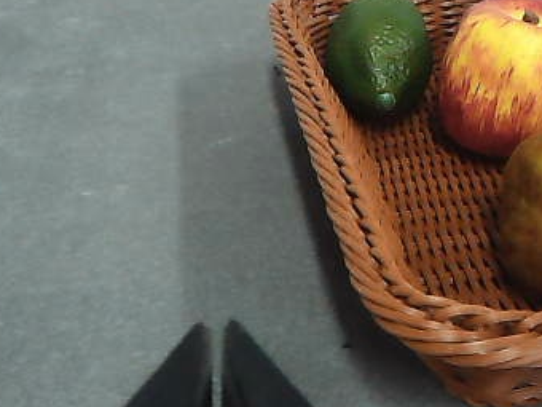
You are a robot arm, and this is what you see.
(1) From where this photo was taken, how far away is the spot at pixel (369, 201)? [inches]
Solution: 10 inches.
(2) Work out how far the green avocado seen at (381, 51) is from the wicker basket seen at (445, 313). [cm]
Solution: The distance is about 19 centimeters.
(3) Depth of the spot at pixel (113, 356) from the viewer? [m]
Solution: The camera is 0.28 meters from the spot at pixel (113, 356).
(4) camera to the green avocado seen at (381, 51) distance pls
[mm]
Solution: The camera is 362 millimeters from the green avocado seen at (381, 51).
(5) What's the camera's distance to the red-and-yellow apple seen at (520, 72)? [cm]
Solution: The depth is 32 centimeters.
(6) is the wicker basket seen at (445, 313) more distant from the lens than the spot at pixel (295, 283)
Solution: No
